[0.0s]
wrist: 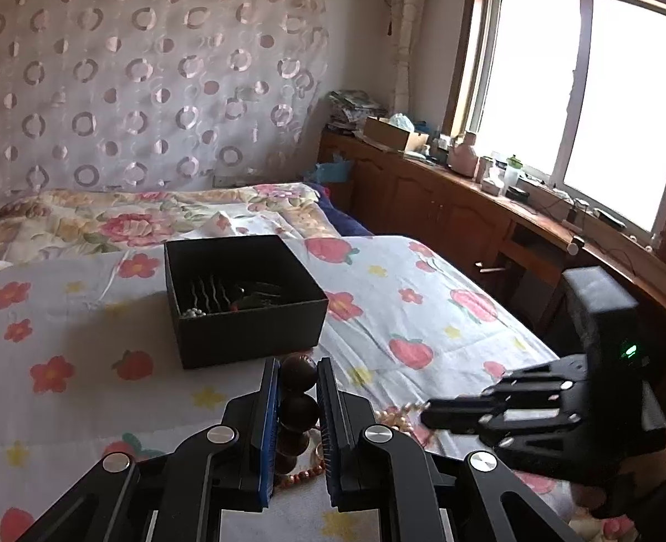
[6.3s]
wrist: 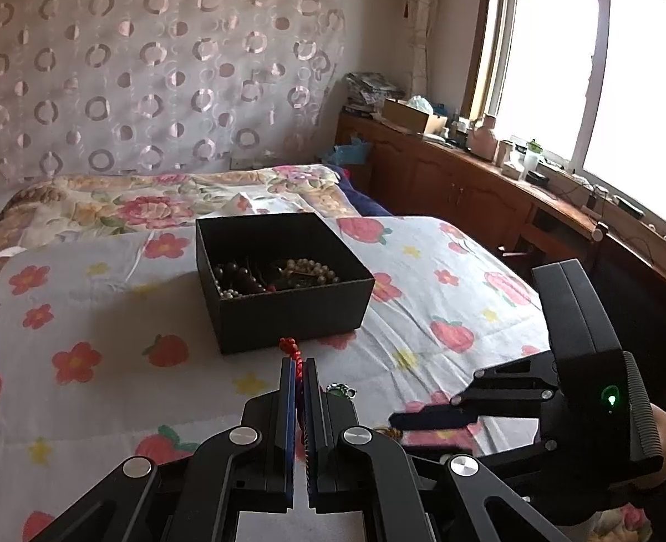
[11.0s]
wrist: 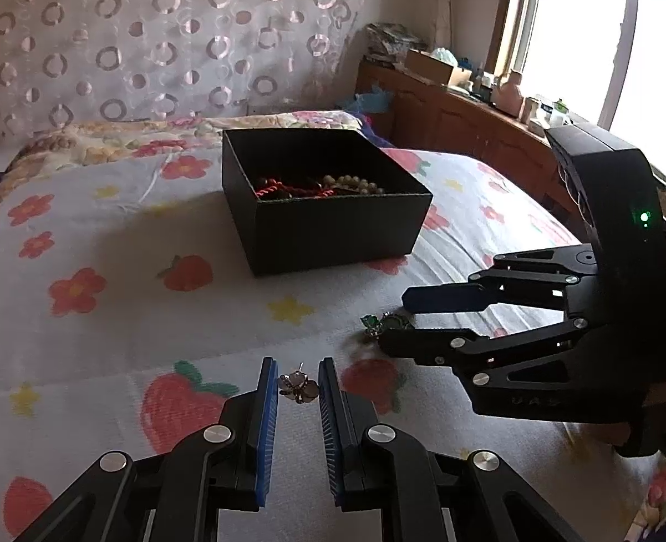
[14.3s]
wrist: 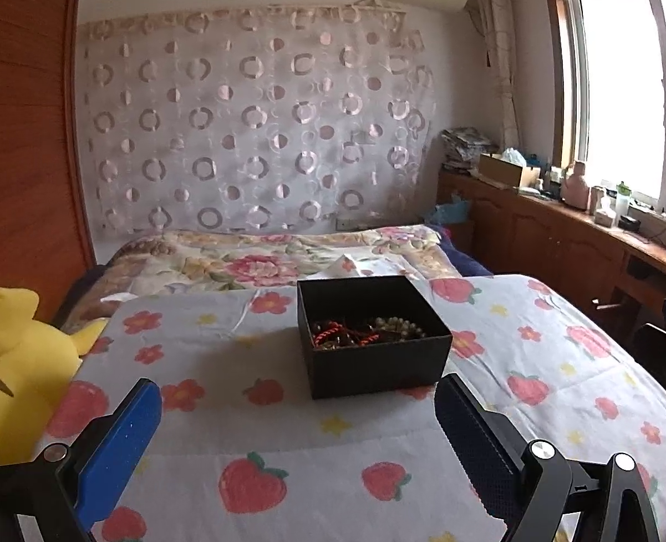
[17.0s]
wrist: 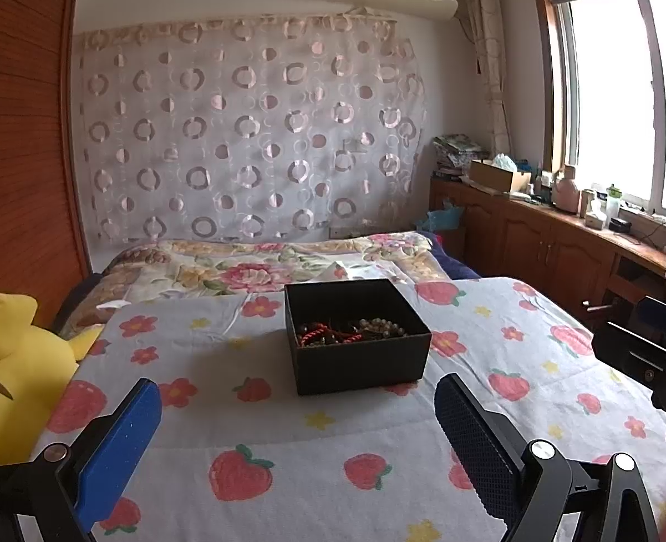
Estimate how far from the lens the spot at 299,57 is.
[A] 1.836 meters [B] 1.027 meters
A
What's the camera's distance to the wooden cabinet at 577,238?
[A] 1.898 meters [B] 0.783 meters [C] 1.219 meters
C
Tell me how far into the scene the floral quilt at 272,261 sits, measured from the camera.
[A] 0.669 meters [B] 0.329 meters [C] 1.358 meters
C
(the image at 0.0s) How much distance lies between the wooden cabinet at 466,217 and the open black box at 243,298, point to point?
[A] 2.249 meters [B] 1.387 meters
B
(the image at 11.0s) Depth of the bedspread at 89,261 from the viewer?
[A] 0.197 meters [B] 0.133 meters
A
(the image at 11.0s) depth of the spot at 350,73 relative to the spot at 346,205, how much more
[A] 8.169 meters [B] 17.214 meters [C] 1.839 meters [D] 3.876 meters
C
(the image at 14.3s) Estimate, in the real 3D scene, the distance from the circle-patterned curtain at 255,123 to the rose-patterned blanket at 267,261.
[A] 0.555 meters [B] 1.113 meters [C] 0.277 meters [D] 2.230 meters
B
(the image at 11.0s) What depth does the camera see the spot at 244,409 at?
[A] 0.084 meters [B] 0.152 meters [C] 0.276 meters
A
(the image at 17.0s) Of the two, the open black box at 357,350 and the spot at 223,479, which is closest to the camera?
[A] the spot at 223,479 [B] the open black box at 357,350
A
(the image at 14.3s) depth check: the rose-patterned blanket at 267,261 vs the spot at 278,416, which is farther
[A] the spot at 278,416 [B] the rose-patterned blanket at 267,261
B
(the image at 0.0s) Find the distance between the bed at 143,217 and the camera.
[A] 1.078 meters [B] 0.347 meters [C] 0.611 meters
A
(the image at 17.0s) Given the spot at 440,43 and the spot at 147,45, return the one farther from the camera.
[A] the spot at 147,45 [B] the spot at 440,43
B
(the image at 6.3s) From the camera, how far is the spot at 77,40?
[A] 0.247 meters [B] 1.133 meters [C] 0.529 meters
B
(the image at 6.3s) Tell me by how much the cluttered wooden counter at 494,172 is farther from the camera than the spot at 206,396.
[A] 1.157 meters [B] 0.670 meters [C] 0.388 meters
A
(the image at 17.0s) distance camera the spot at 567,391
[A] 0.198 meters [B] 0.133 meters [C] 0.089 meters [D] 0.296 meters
D
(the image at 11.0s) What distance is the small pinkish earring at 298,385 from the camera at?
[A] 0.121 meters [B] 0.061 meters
A
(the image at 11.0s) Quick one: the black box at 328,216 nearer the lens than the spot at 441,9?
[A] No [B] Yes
B
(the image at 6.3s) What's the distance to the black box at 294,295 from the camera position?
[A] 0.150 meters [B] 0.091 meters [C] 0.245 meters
C
